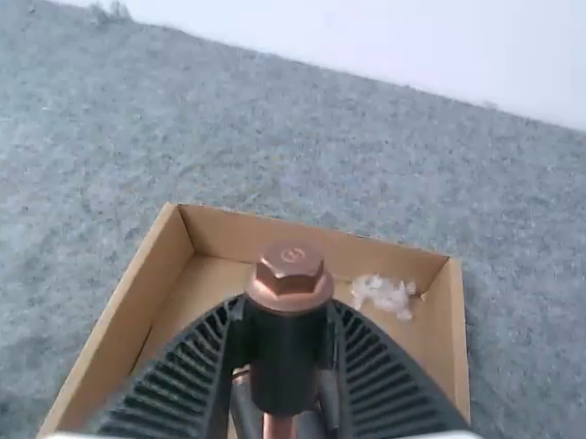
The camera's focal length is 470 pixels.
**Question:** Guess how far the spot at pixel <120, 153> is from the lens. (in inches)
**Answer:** 12.7

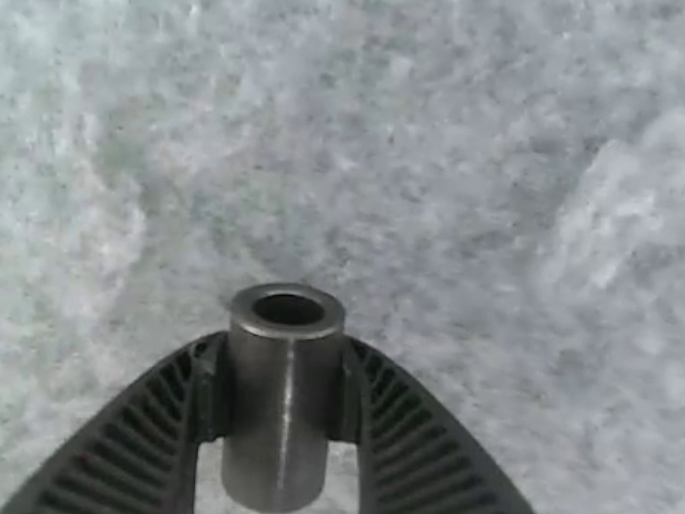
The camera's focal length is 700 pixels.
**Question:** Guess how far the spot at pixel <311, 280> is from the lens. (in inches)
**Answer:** 5.3

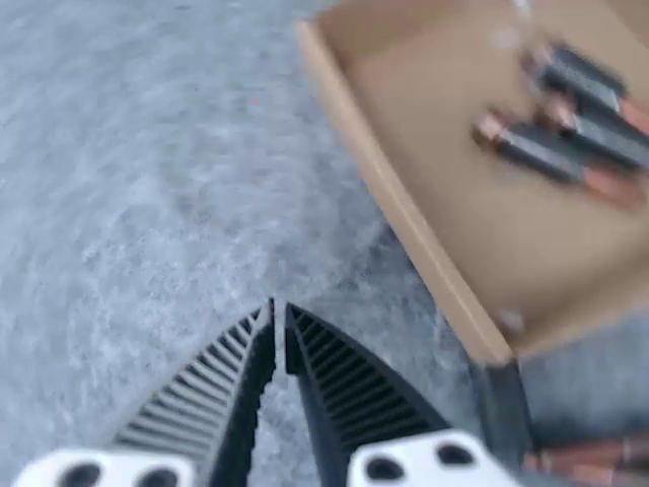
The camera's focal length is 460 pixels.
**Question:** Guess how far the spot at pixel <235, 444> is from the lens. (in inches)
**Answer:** 3.5

